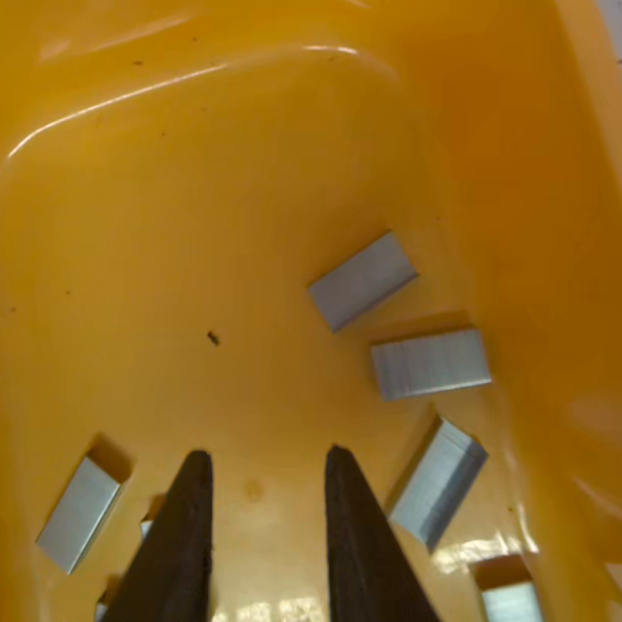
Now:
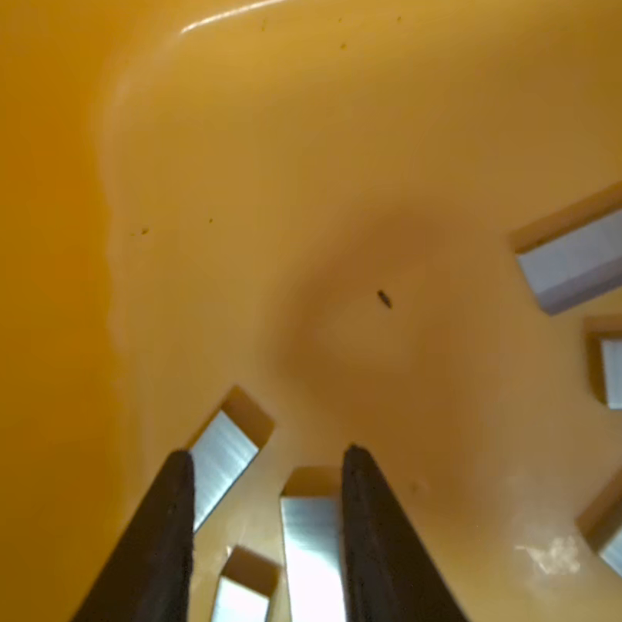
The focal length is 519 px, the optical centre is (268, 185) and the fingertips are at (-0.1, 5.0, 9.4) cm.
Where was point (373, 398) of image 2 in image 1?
[210, 424]
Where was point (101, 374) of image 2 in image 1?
out of view
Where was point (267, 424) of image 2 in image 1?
[126, 462]
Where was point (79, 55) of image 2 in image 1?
out of view
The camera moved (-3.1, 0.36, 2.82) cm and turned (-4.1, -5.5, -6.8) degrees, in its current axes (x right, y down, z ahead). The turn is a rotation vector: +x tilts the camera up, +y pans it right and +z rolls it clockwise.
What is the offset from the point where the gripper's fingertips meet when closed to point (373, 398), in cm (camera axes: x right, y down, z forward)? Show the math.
Match in image 1: (210, 424)
Lens distortion: small
Without the rotation = (210, 424) rotated by (4.1, 5.5, 6.8) degrees = (236, 373)
Parallax in x = 236 - 373 = -137 px
Pixels from centre = 236 - 268 = -32 px
Depth = (focal length * move right - pixels from centre * move ahead) / parallax = (519 * (-3.1) - (-32) * 2.82) / (-137) = (-1608.9 - (-90.24)) / (-137) = -1518.66 / (-137) = 11.1 cm
Right of the camera ≈ 2.2 cm
Down from the camera ≈ 4.3 cm
Offset = (right, down, depth) - fingertips = (2.2, 4.3, 11.1) - (-0.1, 5.0, 9.4) = (2.3, -0.7, 1.7) cm
Would closing now pinch that exact spot? no
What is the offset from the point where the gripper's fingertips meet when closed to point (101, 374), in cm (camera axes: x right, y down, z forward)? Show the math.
Match in image 1: out of view, so can't triangulate
Depth ≈ 12.3 cm
Right of the camera ≈ -4.0 cm
Down from the camera ≈ 4.2 cm
Offset = (right, down, depth) - fingertips = (-4.0, 4.2, 12.3) - (-0.1, 5.0, 9.4) = (-3.9, -0.8, 2.9) cm
Would closing now pinch that exact spot? no
